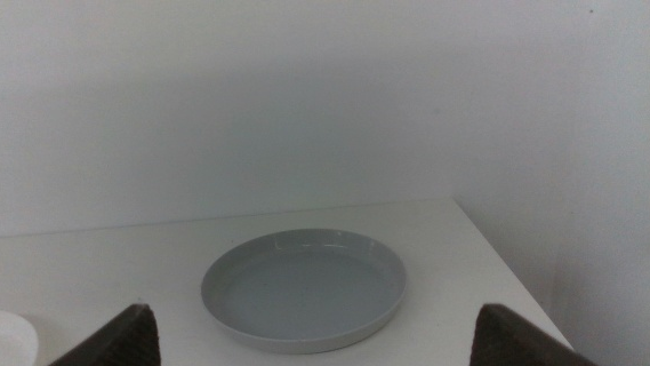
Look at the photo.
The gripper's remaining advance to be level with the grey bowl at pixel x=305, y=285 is 34 centimetres.
